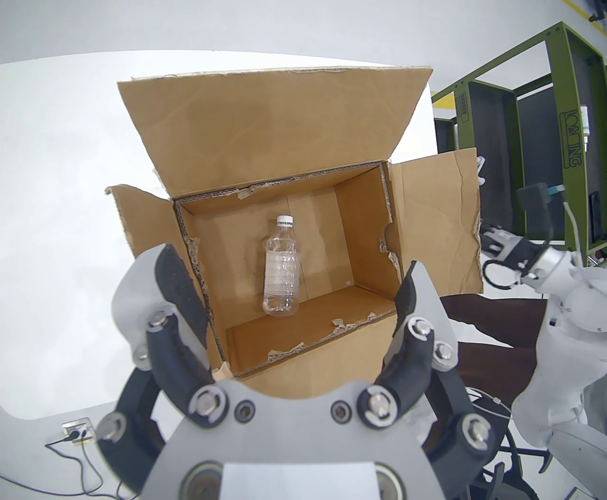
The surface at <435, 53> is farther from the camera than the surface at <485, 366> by 0.626 m.
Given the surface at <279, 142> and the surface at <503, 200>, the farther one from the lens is the surface at <503, 200>.
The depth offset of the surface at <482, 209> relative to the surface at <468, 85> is 0.160 m.
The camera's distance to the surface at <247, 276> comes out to 0.437 m.
